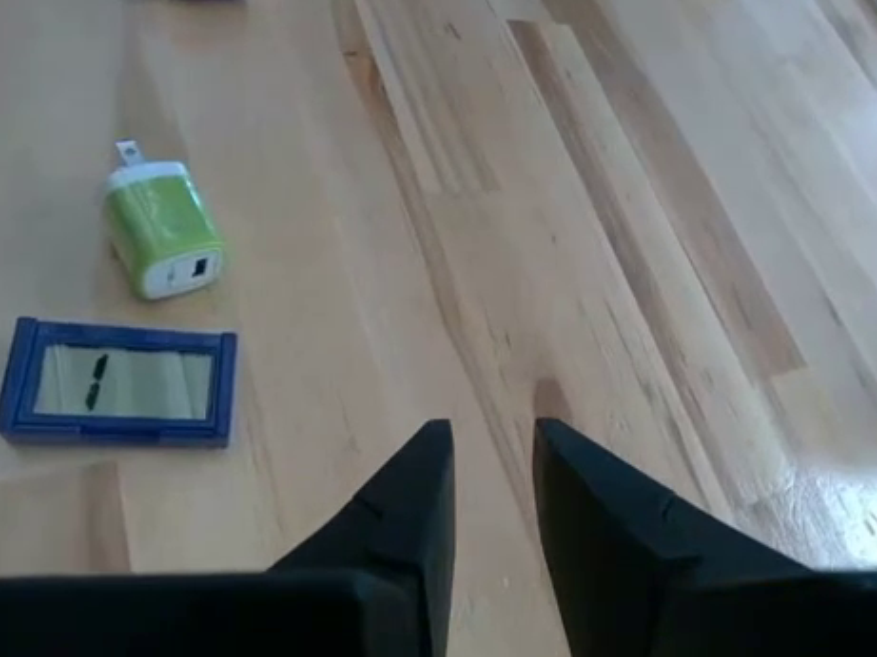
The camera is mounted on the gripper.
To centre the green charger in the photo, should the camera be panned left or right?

left

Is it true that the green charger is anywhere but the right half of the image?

yes

